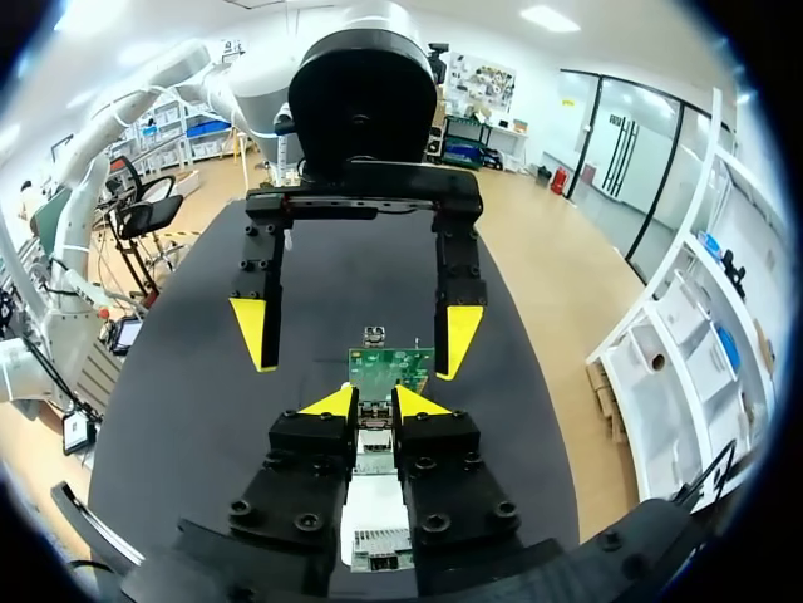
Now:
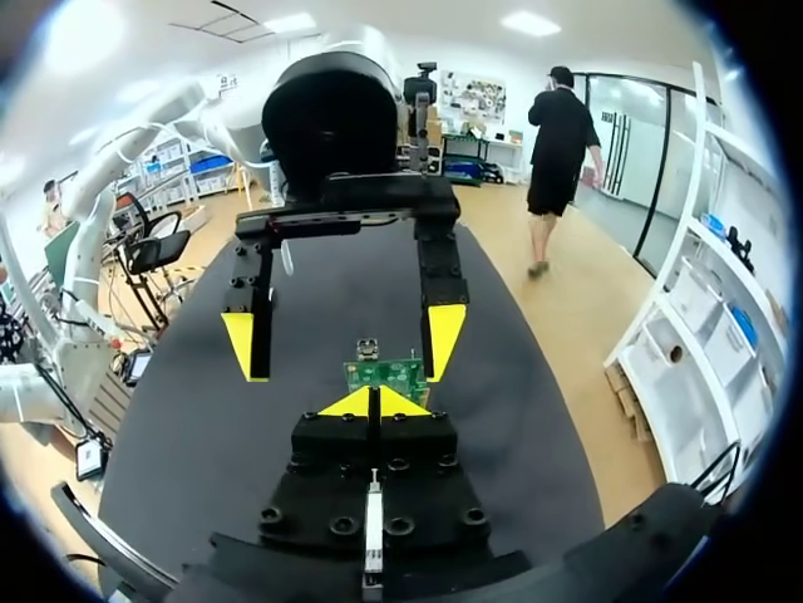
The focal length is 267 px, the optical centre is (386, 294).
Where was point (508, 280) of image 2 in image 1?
[503, 270]
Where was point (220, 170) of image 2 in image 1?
[216, 134]
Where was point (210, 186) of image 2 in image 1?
[205, 151]
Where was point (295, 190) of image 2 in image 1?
[313, 170]
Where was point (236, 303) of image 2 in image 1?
[247, 288]
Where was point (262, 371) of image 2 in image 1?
[272, 359]
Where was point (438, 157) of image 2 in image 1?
[439, 137]
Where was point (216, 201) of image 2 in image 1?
[210, 166]
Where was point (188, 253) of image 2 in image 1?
[180, 218]
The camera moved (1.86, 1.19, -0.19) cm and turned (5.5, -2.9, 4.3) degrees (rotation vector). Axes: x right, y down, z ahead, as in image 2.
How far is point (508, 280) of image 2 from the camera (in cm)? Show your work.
Match in image 1: (503, 270)
Lens distortion: too large to triangulate
Depth ≈ 172.1 cm
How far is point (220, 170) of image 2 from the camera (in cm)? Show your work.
Match in image 1: (216, 134)
Lens distortion: too large to triangulate
Depth ≈ 340.2 cm
